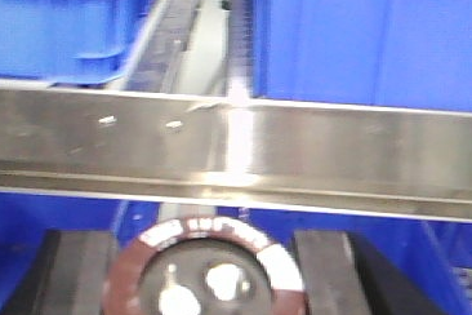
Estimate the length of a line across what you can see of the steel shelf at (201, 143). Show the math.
Physical span ≈ 9.0 cm
Edges: (198, 198), (204, 97)
Span in pixels = √((204 - 198)² + (198 - 97)²) = 101 px
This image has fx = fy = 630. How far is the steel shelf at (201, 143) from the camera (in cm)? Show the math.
Distance from the camera = focal length × physical span / span in pixels = 630 × 9.0 / 101 = 56.1 cm
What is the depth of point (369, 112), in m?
0.53
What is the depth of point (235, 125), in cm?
53.4
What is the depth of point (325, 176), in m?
0.54
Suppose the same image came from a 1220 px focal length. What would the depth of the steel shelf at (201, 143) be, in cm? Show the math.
Distance from the camera = focal length × physical span / span in pixels = 1220 × 9.0 / 101 = 108.7 cm
